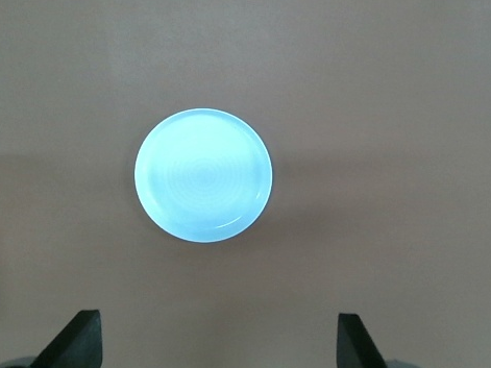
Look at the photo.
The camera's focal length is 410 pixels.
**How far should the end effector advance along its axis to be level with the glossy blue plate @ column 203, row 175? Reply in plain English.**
The along-axis distance from the fingertips to the glossy blue plate @ column 203, row 175 works out to 0.398 m.

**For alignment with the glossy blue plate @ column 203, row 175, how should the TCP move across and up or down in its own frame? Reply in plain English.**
Lining the jaws up with the glossy blue plate @ column 203, row 175 requires a translation of 0.049 m to the left and 0.014 m up.

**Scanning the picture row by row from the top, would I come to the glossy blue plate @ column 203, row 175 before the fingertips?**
Yes.

